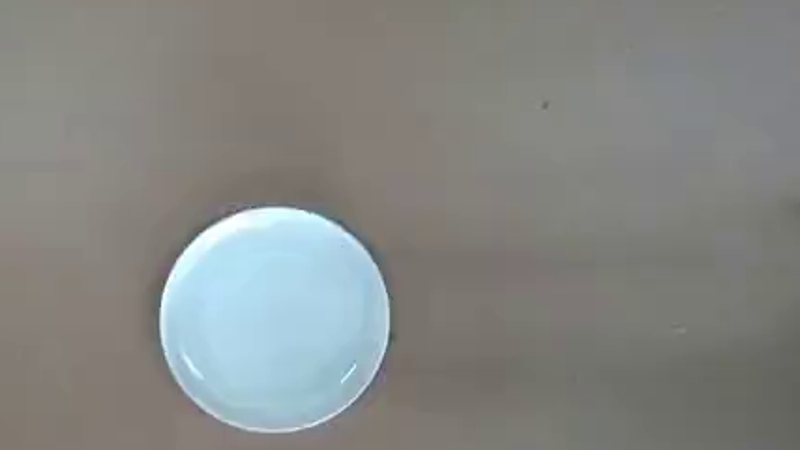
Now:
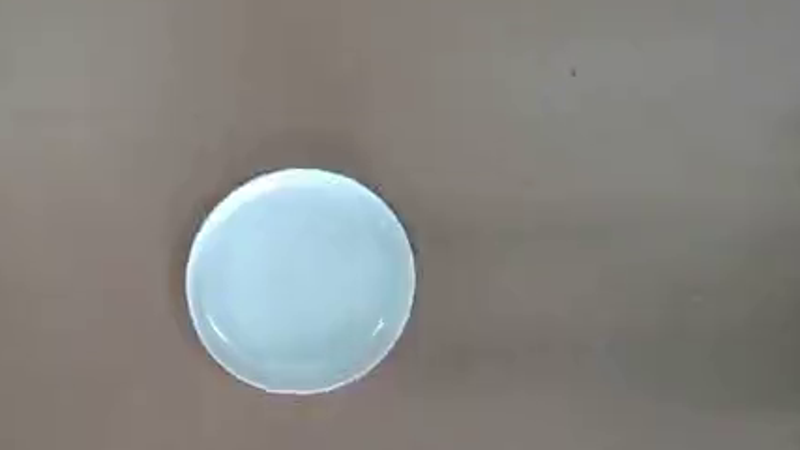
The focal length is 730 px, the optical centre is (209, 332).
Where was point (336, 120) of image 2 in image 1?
[305, 158]
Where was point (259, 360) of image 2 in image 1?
[236, 398]
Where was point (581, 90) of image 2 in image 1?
[553, 121]
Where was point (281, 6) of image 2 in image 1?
[247, 48]
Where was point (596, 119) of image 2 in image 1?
[570, 149]
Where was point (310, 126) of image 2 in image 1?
[279, 164]
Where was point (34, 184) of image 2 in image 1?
[11, 228]
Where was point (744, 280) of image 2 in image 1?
[735, 309]
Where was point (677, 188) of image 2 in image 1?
[658, 216]
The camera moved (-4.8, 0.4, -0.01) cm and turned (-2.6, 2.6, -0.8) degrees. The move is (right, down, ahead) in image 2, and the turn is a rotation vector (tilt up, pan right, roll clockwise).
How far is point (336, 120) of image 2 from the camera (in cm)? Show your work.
Match in image 1: (305, 158)
Lens distortion: small
Without the rotation = (305, 158) rotated by (2.6, -2.6, 0.8) degrees = (275, 125)
Disparity in x = 275 − 336 = -61 px
Pixels from centre = 275 − 209 = 66 px
Depth = (focal length × move right − pixels from centre × move ahead) / disparity = (730 × (-4.8) − 66 × (-0.01)) / (-61) = (-3504 − (-0.66)) / (-61) = -3503.34 / (-61) = 57.4 cm
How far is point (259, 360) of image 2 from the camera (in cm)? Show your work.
Match in image 1: (236, 398)
Lens distortion: small
Without the rotation = (236, 398) rotated by (2.6, -2.6, 0.8) degrees = (202, 365)
Disparity in x = 202 − 259 = -57 px
Pixels from centre = 202 − 209 = -7 px
Depth = (focal length × move right − pixels from centre × move ahead) / disparity = (730 × (-4.8) − (-7) × (-0.01)) / (-57) = (-3504 − 0.07) / (-57) = -3504.07 / (-57) = 61.5 cm
